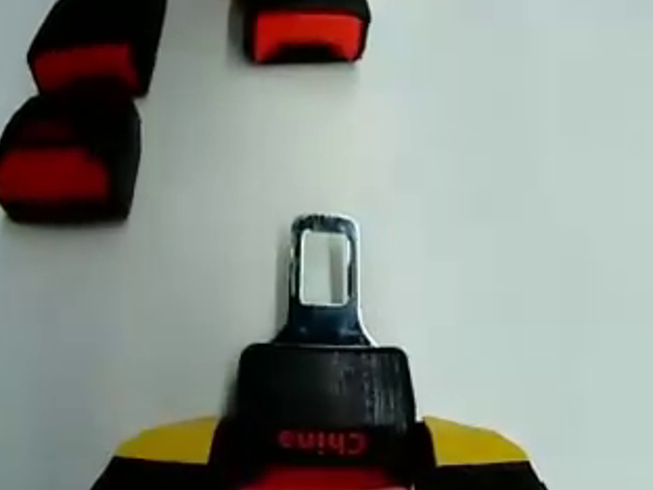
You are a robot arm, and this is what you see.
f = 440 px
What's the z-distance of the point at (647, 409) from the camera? 6.0 inches
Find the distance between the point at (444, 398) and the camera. 5.8 inches
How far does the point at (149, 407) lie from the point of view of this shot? 5.3 inches
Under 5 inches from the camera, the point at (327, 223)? No
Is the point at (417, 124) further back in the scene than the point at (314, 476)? Yes
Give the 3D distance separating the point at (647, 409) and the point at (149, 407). 8.1 inches
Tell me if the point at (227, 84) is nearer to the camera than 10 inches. Yes
